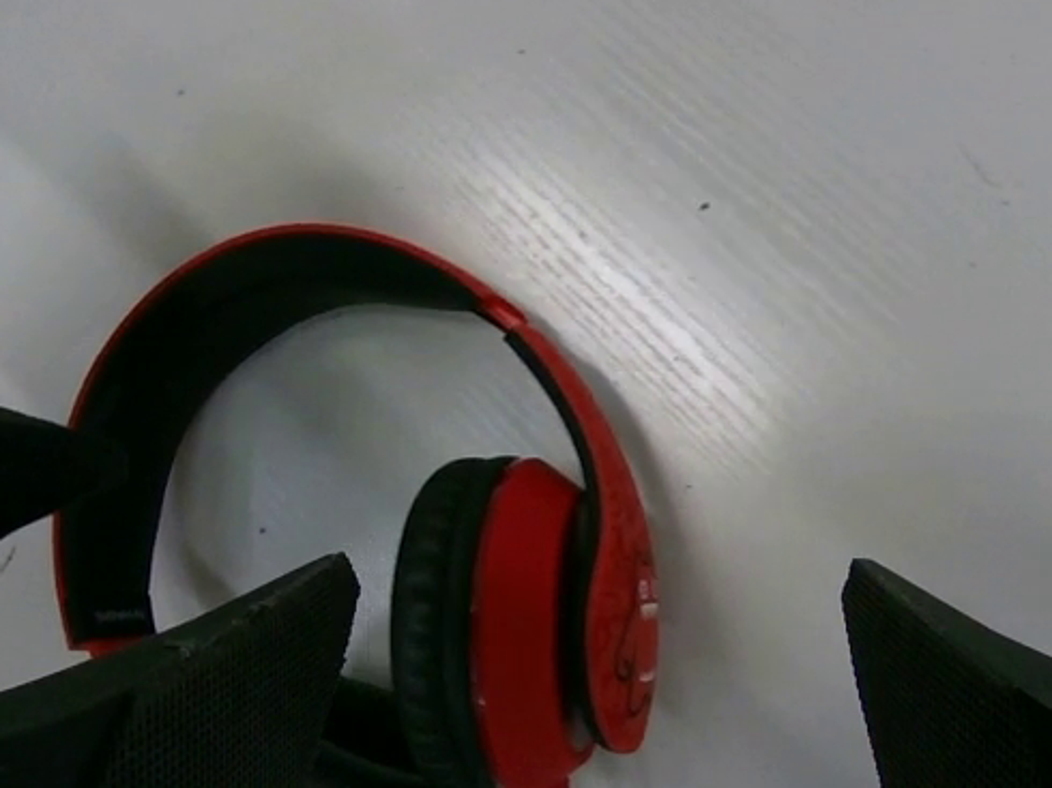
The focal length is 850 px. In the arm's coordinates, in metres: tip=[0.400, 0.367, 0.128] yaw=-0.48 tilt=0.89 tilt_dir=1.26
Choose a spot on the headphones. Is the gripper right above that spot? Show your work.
Headphones: pixel (527, 580)
Spot straight below the gripper: (688, 532)
Error right in the picture ≈ -0.026 m
Error up in the picture ≈ -0.007 m
Picture right, in the arm's axes = (cos(yaw), sin(yaw)) = (cos(-0.48), sin(-0.48)) = (0.887, -0.462)
Picture up, in the arm's axes = (-sin(yaw), cos(yaw)) = (0.462, 0.887)
Move = error right · picture right + error up · picture up = -0.026 · (0.887, -0.462) + (-0.007) · (0.462, 0.887) = (-0.026, 0.006) m
Target = tip + move = (0.400, 0.367) + (-0.026, 0.006) = (0.374, 0.373) m
Distance to move = √((-0.026)² + 0.006²) = 0.027 m
Lined up (within 0.02 m)? 0.027 ≥ 0.02, so no
